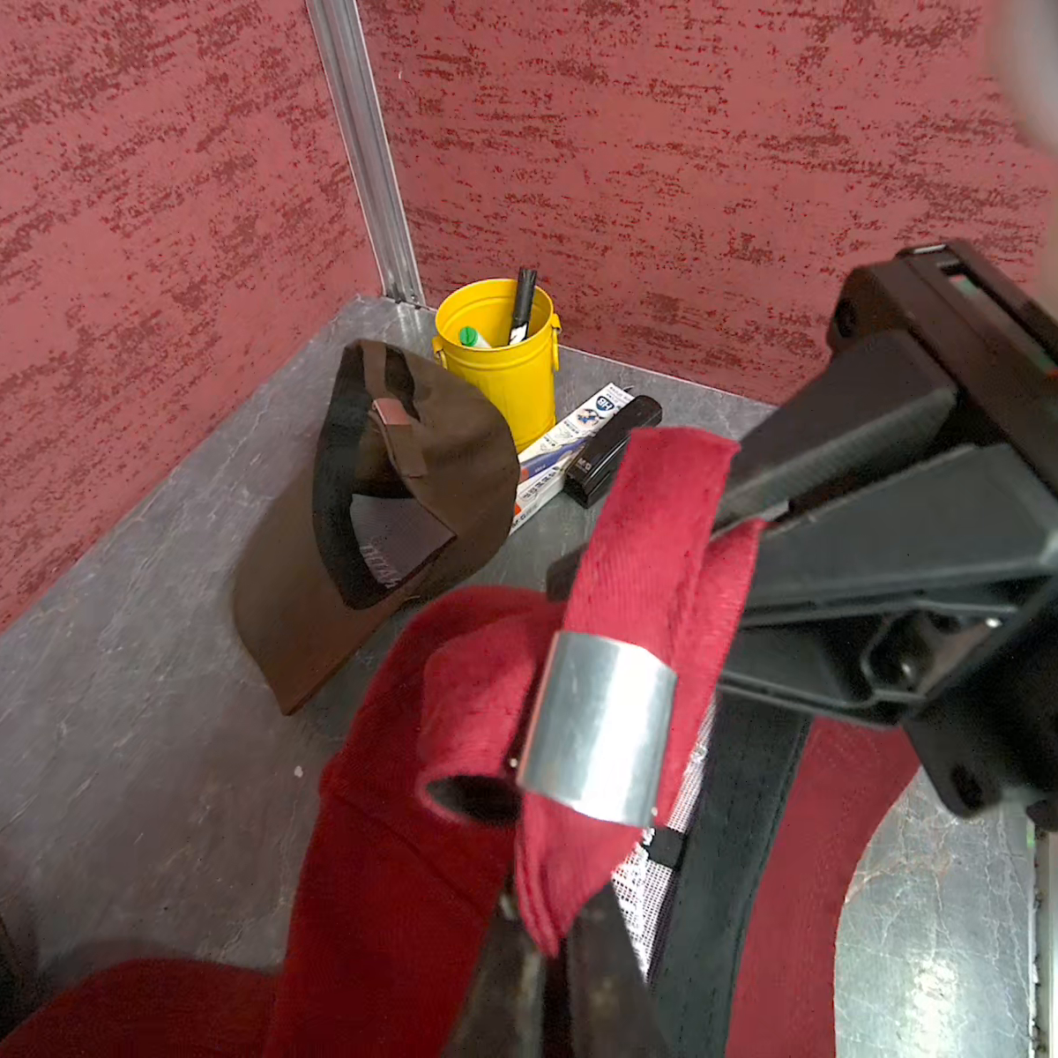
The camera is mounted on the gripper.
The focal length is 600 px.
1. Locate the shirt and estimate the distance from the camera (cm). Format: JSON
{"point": null, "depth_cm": null}
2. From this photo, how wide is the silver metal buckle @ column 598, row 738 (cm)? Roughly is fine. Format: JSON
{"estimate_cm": 2}
